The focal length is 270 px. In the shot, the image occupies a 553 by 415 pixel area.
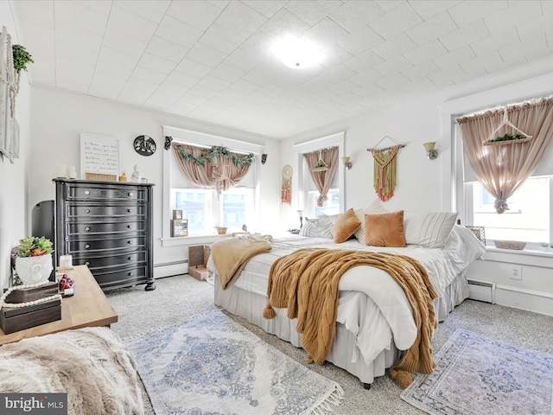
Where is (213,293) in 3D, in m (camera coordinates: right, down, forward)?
(-0.80, 1.10, 3.39)

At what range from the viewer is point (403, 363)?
172 centimetres

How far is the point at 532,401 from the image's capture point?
156 centimetres

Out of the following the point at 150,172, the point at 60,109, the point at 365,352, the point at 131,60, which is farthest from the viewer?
the point at 150,172

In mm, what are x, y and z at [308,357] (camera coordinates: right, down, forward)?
(233, 1079, 1910)

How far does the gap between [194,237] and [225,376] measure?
304cm

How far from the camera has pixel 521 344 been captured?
2189 mm

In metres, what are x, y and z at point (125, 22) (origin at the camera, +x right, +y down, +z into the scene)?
(-1.24, -1.52, 2.18)

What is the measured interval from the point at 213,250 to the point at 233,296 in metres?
0.54

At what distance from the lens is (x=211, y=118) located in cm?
454

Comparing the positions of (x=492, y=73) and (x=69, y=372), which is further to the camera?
(x=492, y=73)

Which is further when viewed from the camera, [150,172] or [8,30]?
[150,172]

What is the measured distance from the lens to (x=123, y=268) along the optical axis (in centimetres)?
342

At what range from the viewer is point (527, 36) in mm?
2344

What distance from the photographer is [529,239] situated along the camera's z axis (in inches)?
117

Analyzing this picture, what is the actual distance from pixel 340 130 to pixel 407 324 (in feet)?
12.2

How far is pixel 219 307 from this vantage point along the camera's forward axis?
9.78ft

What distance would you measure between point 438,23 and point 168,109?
3.57 meters

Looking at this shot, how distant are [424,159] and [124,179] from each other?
13.3 ft

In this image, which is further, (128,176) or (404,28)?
(128,176)

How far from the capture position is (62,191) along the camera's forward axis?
296 cm

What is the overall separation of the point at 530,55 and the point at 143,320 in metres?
4.67

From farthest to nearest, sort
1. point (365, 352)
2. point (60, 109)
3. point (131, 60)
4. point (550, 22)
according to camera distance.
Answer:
point (60, 109) > point (131, 60) > point (550, 22) > point (365, 352)
